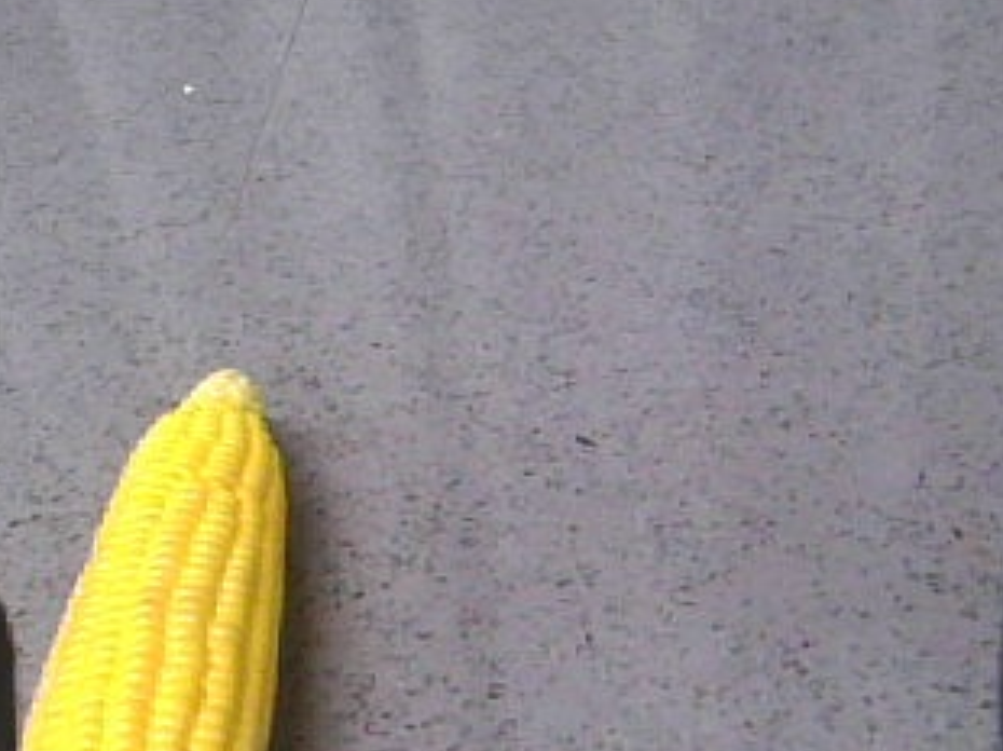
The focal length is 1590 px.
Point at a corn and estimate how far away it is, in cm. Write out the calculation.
Pixel: (150, 726)
Opposite edges: (36, 689), (270, 739)
Size in the image = √((270 - 36)² + (739 - 689)²) = 239 px
True size ≈ 4.9 cm
Depth = focal length × true size / size in the image = 1590 × 4.9 / 239 = 32.6 cm
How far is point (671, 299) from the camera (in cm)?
49.0
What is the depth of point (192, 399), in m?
0.411
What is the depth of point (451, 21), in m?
0.671
